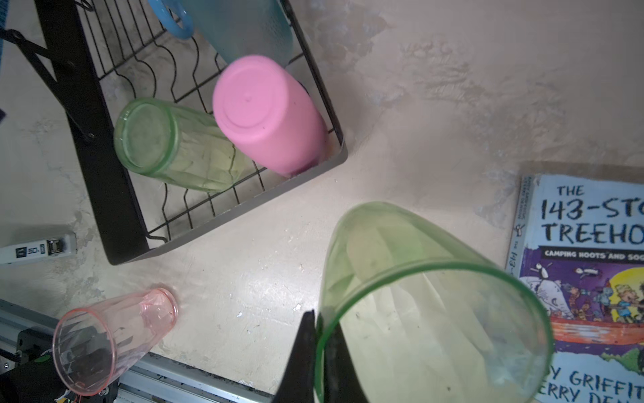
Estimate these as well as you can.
point (67, 32) observed depth (inches) = 12.2
the opaque pink tumbler at (268, 116) camera depth (inches) = 6.4
farther from camera (point (215, 40) vs point (122, 254)) = point (122, 254)
